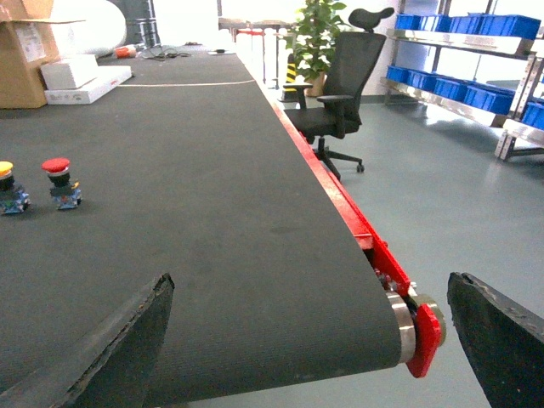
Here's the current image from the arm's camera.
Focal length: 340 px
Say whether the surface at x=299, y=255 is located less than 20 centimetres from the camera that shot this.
nope
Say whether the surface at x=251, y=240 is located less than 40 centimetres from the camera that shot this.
nope
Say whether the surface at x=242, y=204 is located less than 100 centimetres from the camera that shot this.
yep
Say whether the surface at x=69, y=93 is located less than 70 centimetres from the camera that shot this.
nope
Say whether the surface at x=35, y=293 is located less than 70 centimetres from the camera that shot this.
yep
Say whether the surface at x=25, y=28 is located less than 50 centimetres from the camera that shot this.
nope
